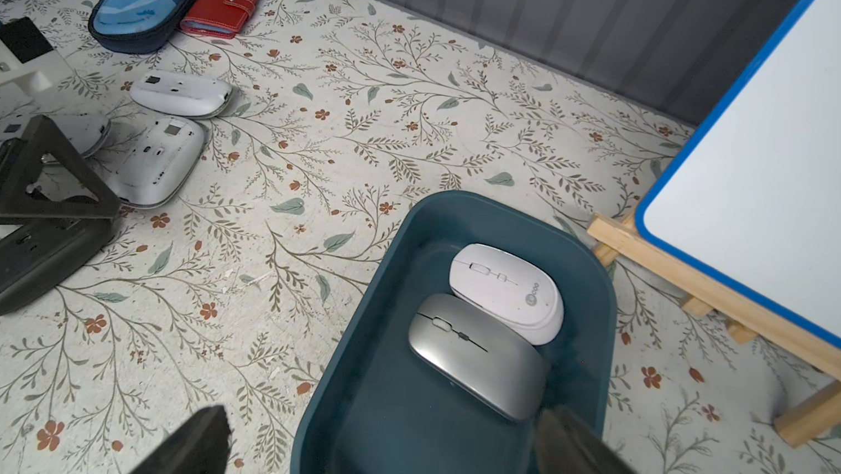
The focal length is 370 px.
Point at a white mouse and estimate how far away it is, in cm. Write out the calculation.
Position in the image: (505, 292)
Edges: (492, 316), (527, 261)
Size in the image = √((527 - 492)² + (316 - 261)²) = 65 px
True size ≈ 5.3 cm
Distance = focal length × true size / size in the image = 370 × 5.3 / 65 = 30.2 cm
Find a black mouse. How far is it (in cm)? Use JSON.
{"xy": [28, 263], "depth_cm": 30.4}
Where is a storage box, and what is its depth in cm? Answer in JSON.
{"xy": [390, 464], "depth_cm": 26.3}
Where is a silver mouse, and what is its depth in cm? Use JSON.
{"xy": [476, 355], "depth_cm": 27.8}
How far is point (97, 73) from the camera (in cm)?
45.9
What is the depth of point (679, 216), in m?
0.252
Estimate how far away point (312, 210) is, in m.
0.373
